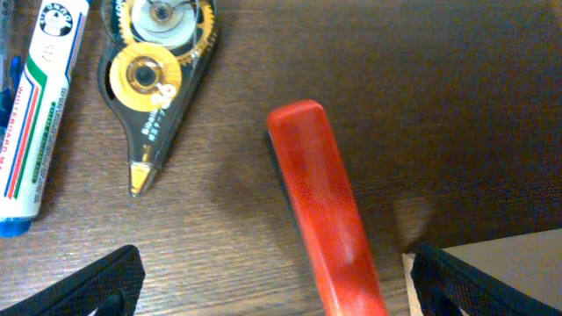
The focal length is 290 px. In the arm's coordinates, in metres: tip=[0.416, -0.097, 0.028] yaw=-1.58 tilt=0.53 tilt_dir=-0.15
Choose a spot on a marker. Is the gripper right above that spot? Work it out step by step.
Marker: pixel (41, 91)
Going straight down, the gripper lands at: (272, 235)
Gap right in the image ≈ -0.095 m
Gap up in the image ≈ 0.061 m
Image right, in the arm's axes = (cos(yaw), sin(yaw)) = (cos(-1.58), sin(-1.58)) = (-0.009, -1.000)
Image up, in the arm's axes = (-sin(yaw), cos(yaw)) = (1.000, -0.009)
Move = gap right × image right + gap up × image up = -0.095 × (-0.009, -1.000) + 0.061 × (1.000, -0.009) = (0.062, 0.094) m
New position = tip + move = (0.416, -0.097) + (0.062, 0.094) = (0.478, -0.003) m
Length of the move = √(0.062² + 0.094²) = 0.113 m
Lined up (within 0.02 m)? 0.113 ≥ 0.02, so no
